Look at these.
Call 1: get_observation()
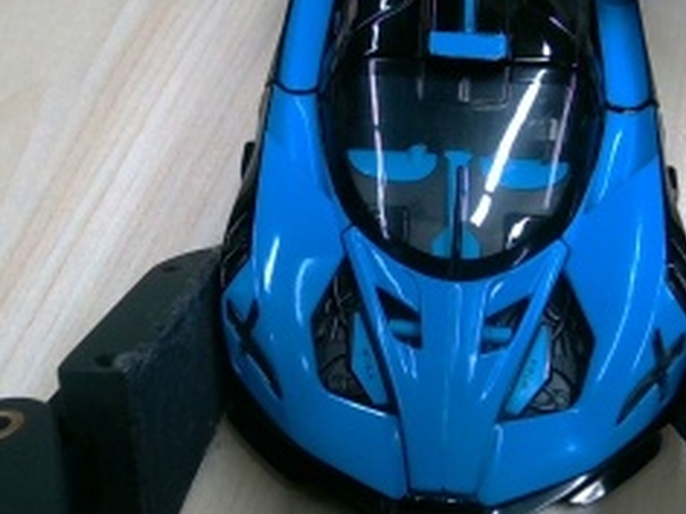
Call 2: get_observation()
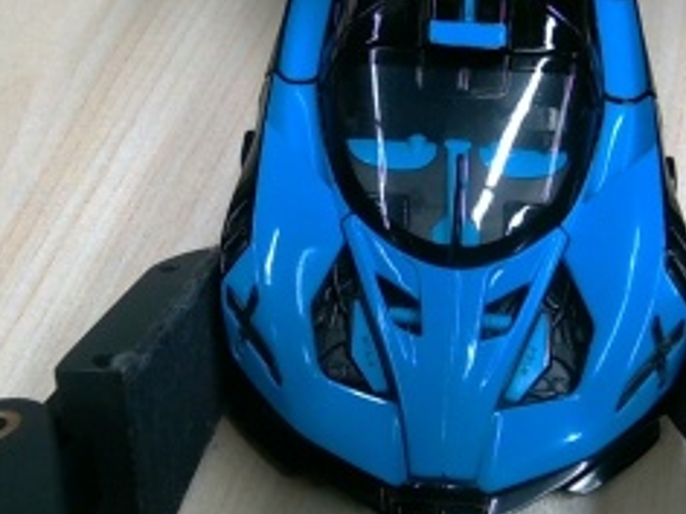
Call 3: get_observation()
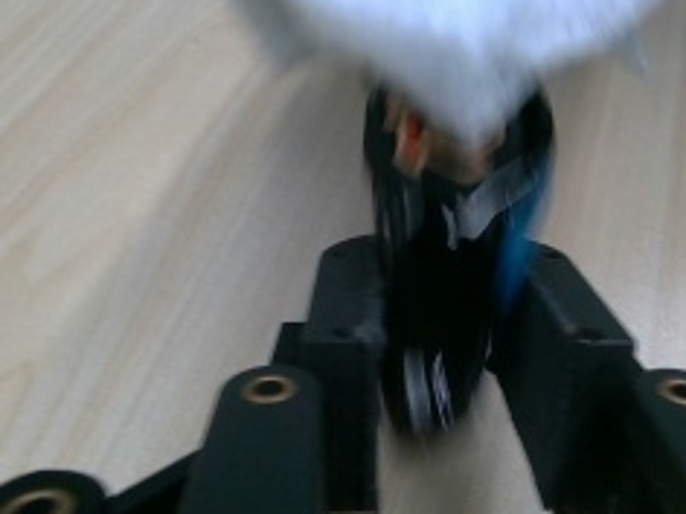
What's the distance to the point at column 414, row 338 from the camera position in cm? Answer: 8.9 centimetres
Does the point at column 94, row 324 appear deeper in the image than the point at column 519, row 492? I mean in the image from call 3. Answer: yes
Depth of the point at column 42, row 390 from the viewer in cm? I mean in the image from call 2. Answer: 10.7 centimetres
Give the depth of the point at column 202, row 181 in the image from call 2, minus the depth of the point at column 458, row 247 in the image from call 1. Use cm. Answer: 4.5 centimetres
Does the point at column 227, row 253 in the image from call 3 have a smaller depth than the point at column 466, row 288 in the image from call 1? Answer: no
